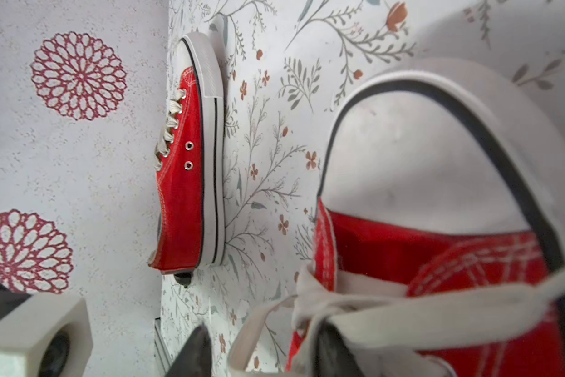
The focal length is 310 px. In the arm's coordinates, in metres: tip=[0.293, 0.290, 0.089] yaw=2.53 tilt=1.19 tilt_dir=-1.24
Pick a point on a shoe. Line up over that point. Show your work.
Shoe: at (444, 264)
Spot straight below the gripper: (293, 340)
Error right in the picture ≈ 0.035 m
Error up in the picture ≈ 0.026 m
Picture right, in the arm's axes = (cos(yaw), sin(yaw)) = (cos(2.53), sin(2.53)) = (-0.819, 0.574)
Picture up, in the arm's axes = (-sin(yaw), cos(yaw)) = (-0.574, -0.819)
Move = error right × picture right + error up × picture up = 0.035 × (-0.819, 0.574) + 0.026 × (-0.574, -0.819) = (-0.044, -0.001) m
New position = tip + move = (0.293, 0.290) + (-0.044, -0.001) = (0.249, 0.289) m
Length of the move = √((-0.044)² + (-0.001)²) = 0.044 m
Already lined up (within 0.02 m)? 0.044 ≥ 0.02, so no
